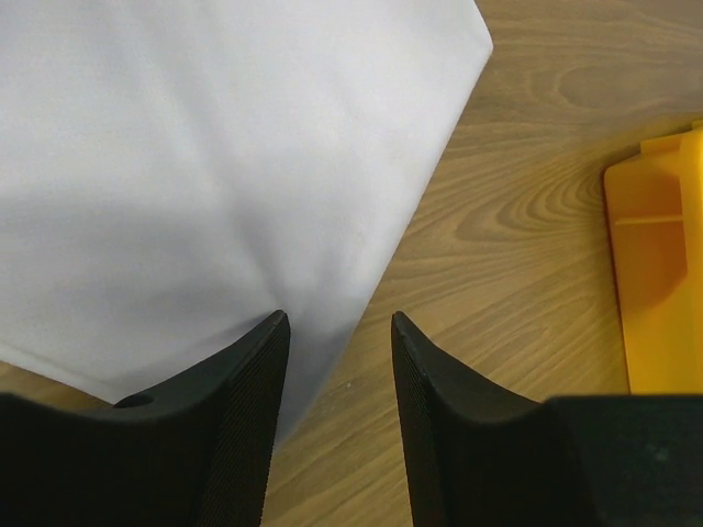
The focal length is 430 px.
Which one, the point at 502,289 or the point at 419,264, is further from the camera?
the point at 502,289

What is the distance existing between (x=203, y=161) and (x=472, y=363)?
16.2cm

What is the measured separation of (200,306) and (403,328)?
6.3 cm

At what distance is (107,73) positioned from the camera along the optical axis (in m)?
0.116

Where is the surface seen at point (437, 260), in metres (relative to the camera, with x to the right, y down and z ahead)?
(0.040, -0.004, 0.205)

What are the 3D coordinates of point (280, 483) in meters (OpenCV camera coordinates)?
(-0.027, 0.078, 0.156)

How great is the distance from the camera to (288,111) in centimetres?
14.8

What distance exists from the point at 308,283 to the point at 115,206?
2.59 inches

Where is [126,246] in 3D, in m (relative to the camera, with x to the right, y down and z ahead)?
(-0.064, -0.006, 0.121)

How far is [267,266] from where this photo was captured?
0.480ft

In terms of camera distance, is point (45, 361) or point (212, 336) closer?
point (45, 361)

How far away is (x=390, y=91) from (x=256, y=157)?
0.066 metres

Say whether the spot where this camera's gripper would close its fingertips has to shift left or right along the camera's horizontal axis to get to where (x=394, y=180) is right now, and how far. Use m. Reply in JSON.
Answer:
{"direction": "right", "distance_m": 0.023}

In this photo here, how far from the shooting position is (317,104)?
154 millimetres

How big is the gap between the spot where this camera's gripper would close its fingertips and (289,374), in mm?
26

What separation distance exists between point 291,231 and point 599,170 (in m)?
0.257

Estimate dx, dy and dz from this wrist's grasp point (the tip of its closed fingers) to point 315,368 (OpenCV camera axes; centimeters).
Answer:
(-0.8, 1.8, 1.1)

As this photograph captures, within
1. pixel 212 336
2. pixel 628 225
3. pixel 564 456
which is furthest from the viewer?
pixel 628 225

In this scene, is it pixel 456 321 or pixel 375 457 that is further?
pixel 456 321

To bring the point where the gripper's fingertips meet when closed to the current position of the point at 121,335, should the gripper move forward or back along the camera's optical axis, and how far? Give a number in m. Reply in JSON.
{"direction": "back", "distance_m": 0.028}

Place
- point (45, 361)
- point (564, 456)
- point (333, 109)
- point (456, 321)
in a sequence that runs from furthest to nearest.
1. point (456, 321)
2. point (333, 109)
3. point (45, 361)
4. point (564, 456)

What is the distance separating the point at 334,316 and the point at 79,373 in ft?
0.271

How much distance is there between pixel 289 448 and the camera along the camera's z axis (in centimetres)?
15.8

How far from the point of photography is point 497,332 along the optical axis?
0.234 metres

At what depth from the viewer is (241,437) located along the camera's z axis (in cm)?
8.7

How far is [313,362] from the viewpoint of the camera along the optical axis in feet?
0.523

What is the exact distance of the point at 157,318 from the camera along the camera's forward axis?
0.416 feet
